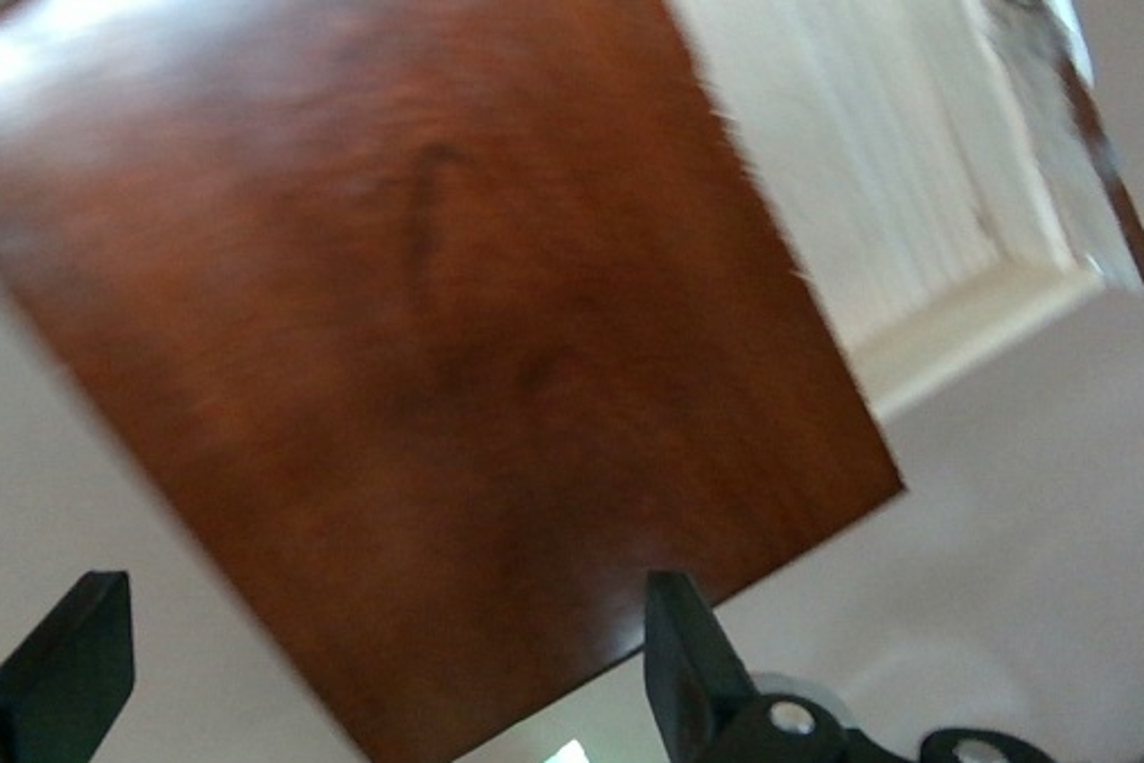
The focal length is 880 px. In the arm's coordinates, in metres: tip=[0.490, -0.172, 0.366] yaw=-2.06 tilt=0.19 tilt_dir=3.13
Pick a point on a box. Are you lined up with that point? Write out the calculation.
Box: at (396, 296)
Where the gripper would land: (375, 319)
Offset right in the image ≈ 0.007 m
Offset up in the image ≈ 0.007 m
Image right, in the arm's axes = (cos(yaw), sin(yaw)) = (cos(-2.06), sin(-2.06)) = (-0.470, -0.883)
Image up, in the arm's axes = (-sin(yaw), cos(yaw)) = (0.883, -0.470)
Move = offset right * image right + offset up * image up = 0.007 * (-0.470, -0.883) + 0.007 * (0.883, -0.470) = (0.003, -0.009) m
New position = tip + move = (0.490, -0.172) + (0.003, -0.009) = (0.493, -0.181) m
Length of the move = sqrt(0.003^2 + (-0.009)^2) = 0.009 m
Lined up (within 0.02 m)? 0.009 < 0.02, so yes
